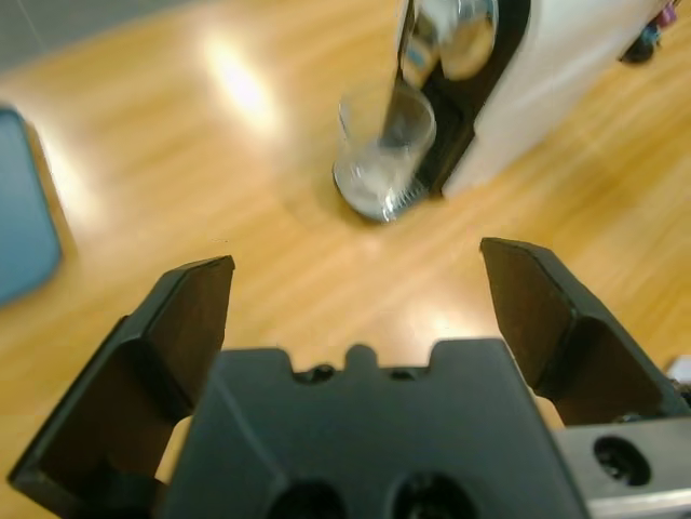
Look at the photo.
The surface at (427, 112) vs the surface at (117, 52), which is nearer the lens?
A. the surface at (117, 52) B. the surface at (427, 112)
B

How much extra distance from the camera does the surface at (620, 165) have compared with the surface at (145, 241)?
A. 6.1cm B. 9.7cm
B

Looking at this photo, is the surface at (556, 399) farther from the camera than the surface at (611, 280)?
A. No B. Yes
A

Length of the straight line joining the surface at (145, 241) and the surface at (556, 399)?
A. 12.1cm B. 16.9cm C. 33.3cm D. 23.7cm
C

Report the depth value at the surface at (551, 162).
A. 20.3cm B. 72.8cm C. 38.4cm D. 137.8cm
C

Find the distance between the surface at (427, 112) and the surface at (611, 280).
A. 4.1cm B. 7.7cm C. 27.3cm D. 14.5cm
C

